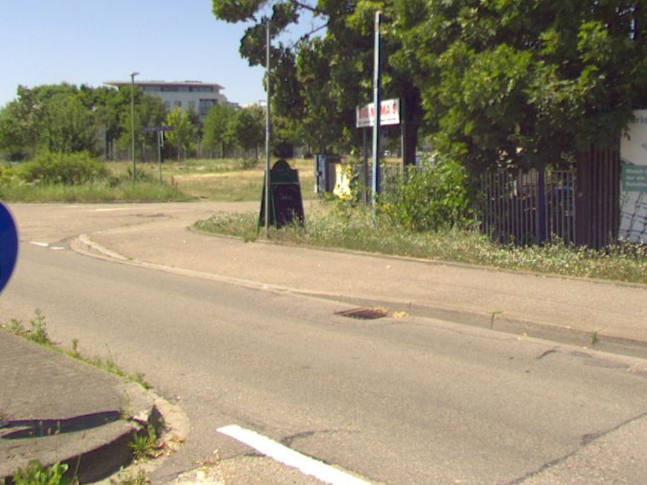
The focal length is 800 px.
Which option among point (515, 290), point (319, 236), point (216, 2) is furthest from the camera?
point (216, 2)

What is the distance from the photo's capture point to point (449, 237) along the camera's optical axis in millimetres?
13652

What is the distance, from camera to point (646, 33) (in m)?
10.6

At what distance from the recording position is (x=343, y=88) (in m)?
17.6

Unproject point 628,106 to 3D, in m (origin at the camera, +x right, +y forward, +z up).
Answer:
(3.78, 9.75, 1.63)

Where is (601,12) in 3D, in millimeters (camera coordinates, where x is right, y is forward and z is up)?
(3682, 10294, 2944)

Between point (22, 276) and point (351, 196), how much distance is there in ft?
30.1

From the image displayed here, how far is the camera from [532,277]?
9.51 meters

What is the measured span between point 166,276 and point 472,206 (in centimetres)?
515

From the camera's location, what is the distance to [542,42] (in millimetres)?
11035

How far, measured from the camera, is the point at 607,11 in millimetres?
9779

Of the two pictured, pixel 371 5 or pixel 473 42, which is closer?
pixel 473 42

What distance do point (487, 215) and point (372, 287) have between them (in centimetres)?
420

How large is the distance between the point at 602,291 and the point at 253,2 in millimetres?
14865

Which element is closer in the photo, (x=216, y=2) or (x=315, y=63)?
(x=216, y=2)

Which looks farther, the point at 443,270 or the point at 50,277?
the point at 50,277

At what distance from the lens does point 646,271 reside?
9542mm

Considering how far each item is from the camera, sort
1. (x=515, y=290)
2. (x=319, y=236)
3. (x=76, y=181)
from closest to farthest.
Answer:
(x=515, y=290) < (x=319, y=236) < (x=76, y=181)

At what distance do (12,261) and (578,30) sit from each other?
954 cm

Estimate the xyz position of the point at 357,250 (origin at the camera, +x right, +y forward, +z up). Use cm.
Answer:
(53, 1234, -10)

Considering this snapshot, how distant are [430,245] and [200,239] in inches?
180

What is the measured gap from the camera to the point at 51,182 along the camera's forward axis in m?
35.1

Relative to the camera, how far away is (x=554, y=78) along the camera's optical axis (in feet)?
33.1
